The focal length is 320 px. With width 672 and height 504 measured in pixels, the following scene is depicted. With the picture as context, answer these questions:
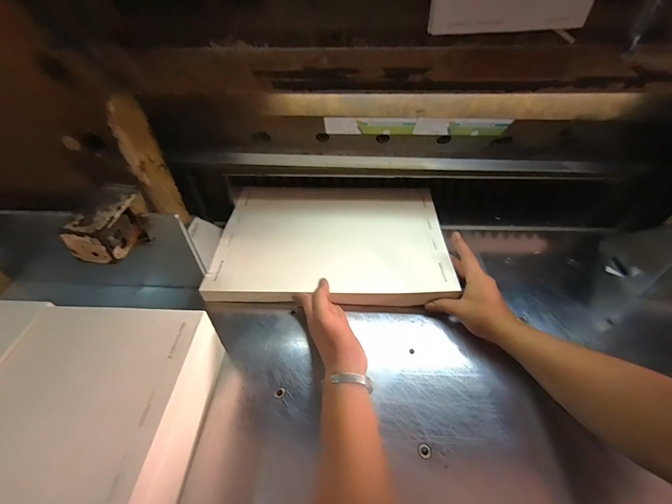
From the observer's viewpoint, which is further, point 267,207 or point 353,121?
point 267,207

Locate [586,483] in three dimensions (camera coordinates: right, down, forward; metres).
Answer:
(0.292, 0.269, 0.374)

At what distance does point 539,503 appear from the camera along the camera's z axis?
14.30 inches

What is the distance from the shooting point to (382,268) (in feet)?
2.005

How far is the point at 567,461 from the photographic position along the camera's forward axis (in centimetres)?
39.0

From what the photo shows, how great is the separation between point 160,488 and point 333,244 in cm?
46.3

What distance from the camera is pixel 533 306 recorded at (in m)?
0.549

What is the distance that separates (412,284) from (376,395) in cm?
19.6

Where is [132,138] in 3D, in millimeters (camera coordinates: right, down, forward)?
(-285, -159, 449)

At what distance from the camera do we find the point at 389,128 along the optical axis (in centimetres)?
49.6

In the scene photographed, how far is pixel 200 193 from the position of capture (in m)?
0.670

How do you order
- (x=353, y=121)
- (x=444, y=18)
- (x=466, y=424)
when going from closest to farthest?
(x=444, y=18), (x=466, y=424), (x=353, y=121)

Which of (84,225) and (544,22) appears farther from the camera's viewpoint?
(84,225)

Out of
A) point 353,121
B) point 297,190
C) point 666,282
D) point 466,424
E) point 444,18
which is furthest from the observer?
point 297,190

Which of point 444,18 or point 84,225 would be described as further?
point 84,225

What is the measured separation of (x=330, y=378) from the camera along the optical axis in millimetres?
395

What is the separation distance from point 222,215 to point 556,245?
760mm

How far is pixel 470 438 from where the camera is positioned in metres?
0.409

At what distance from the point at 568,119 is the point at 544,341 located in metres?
0.311

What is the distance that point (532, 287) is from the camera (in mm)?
569

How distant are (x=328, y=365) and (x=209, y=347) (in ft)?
0.552

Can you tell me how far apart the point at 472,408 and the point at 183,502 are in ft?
1.245

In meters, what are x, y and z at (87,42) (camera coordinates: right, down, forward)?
(-0.228, -0.193, 0.295)
